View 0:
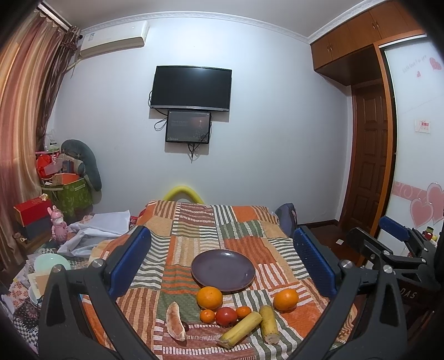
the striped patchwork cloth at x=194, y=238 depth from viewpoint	0.67 m.
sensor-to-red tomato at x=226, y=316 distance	0.27 m.
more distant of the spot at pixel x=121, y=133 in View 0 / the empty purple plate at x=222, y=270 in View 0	The spot at pixel x=121, y=133 in View 0.
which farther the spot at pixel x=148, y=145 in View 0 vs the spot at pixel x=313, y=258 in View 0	The spot at pixel x=148, y=145 in View 0.
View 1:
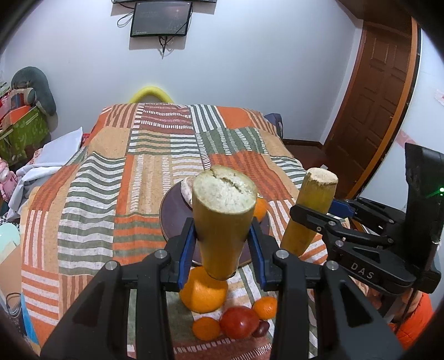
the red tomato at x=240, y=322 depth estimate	0.14 m.
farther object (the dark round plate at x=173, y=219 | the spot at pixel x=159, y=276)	The dark round plate at x=173, y=219.
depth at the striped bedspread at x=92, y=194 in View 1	0.26 m.
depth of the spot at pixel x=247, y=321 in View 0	0.25 m.
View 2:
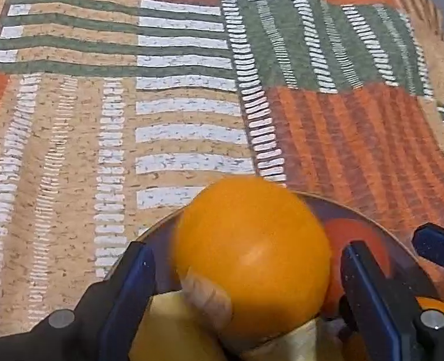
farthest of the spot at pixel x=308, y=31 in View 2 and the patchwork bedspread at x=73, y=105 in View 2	The spot at pixel x=308, y=31 in View 2.
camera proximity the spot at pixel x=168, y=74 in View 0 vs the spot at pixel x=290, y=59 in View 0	The spot at pixel x=168, y=74 in View 0.
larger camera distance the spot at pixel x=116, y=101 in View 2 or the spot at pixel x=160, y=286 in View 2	The spot at pixel x=116, y=101 in View 2.
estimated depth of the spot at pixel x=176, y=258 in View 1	0.08 m.
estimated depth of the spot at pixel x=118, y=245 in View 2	0.18 m.
